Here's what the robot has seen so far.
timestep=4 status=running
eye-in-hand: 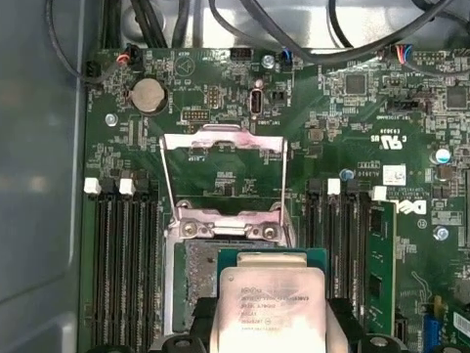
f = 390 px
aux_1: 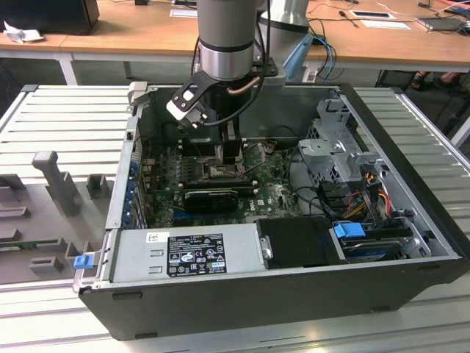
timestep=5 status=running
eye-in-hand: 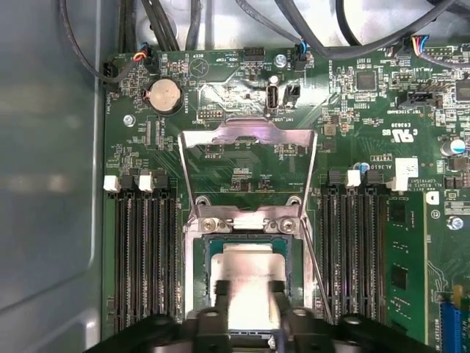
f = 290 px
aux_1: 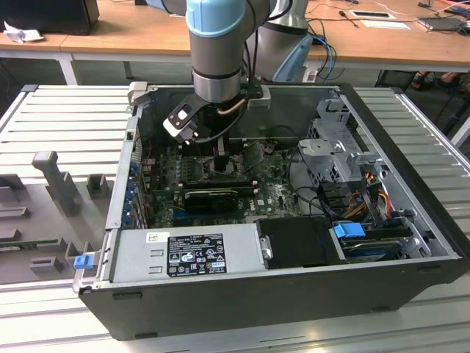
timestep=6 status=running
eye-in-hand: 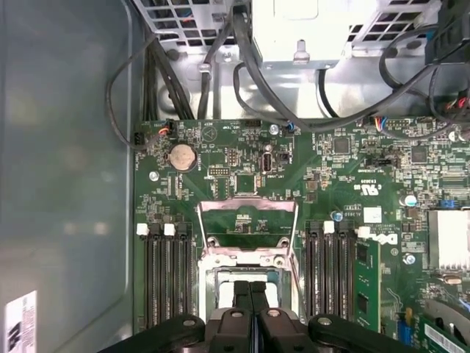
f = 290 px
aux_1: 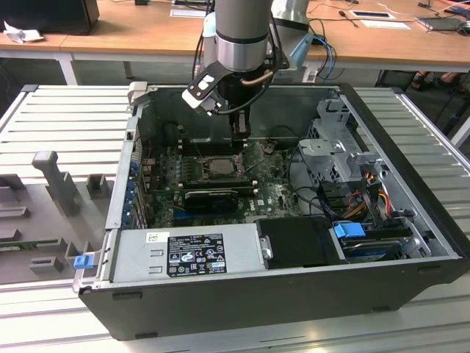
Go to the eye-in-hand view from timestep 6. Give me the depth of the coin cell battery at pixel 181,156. Estimated at 224 millimetres.
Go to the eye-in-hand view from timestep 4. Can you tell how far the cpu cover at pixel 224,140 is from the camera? It's about 227 millimetres away.
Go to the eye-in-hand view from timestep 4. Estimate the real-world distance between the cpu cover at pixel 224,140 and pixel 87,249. 104 millimetres
